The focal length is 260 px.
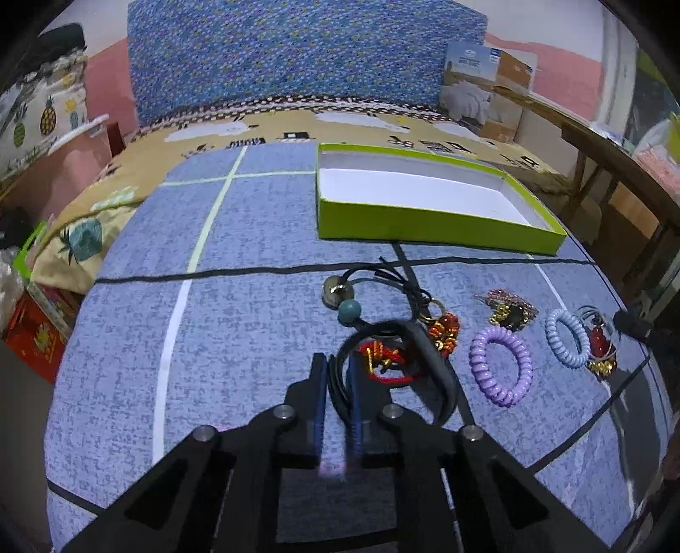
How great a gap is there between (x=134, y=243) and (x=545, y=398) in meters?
0.347

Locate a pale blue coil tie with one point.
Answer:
[568, 338]

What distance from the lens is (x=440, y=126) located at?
0.954 meters

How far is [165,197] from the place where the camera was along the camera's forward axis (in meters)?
0.239

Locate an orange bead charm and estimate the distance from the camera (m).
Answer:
(444,334), 0.140 m

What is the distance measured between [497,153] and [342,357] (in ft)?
3.634

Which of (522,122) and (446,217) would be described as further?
(522,122)

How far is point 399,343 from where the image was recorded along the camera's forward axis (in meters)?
0.140

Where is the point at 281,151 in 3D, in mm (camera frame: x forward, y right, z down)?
(335, -79, -204)

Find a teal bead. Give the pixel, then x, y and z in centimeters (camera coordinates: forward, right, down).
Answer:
(349, 312), at (14.5, 0.8, 1.1)

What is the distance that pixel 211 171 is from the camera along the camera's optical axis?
28.5 cm

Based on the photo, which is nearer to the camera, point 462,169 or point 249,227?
point 249,227

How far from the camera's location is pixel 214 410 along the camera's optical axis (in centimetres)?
10.8

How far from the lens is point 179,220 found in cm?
21.0

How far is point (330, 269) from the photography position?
17.9cm

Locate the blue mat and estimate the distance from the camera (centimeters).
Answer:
(255, 323), 14.5 centimeters

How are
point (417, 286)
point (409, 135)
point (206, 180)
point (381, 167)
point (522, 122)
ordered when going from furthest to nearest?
point (522, 122), point (409, 135), point (381, 167), point (206, 180), point (417, 286)

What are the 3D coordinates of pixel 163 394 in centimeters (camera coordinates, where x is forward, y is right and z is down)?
(10.8, -9.1, 5.4)

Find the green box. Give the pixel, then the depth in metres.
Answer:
(425,221), 0.191 metres

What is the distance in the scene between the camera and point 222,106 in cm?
93.8

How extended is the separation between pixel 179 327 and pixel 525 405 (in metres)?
0.215

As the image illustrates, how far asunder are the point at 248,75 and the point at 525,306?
1.405 metres

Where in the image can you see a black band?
[438, 366]
